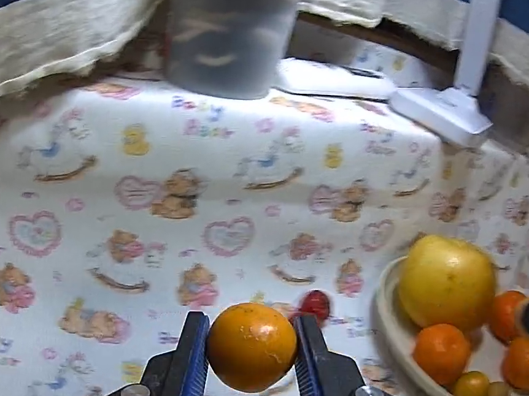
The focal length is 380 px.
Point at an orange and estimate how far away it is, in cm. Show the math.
Pixel: (250, 346)
Edge pixels: (221, 312), (280, 378)
Apparent span = sqrt((280 - 221)^2 + (378 - 312)^2) = 89 px
Real span: about 2.7 cm
Distance = focal length * real span / apparent span = 380 * 2.7 / 89 = 11.5 cm
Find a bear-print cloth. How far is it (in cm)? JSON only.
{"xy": [15, 260], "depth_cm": 21.5}
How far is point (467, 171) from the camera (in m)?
0.315
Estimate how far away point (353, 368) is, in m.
0.091
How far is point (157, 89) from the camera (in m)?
0.214
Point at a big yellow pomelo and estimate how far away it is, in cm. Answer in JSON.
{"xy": [448, 277], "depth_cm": 24.9}
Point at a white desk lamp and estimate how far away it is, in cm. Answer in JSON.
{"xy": [451, 114], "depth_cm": 27.9}
